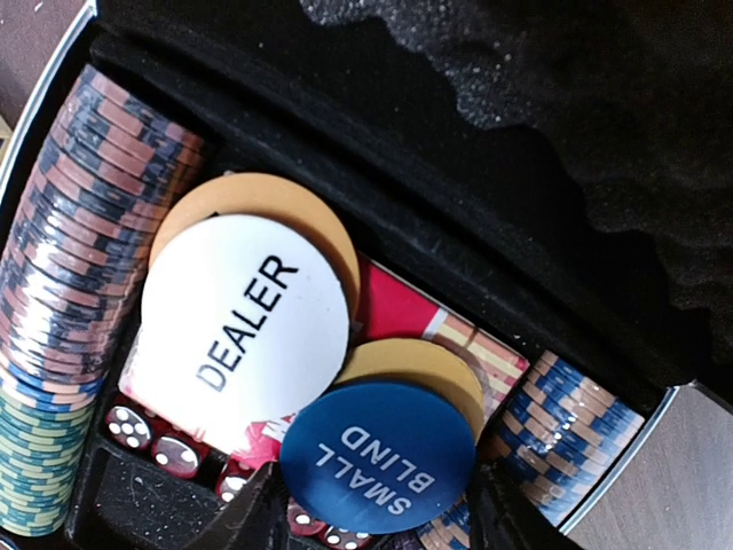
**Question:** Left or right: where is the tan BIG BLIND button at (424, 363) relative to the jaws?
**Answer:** The answer is right.

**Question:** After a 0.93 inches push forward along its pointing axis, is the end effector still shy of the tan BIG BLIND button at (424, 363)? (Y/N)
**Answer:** N

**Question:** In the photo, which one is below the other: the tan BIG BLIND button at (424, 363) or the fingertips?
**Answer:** The fingertips appear below the tan BIG BLIND button at (424, 363) in the photo.

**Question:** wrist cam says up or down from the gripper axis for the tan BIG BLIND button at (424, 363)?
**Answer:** Shift up.

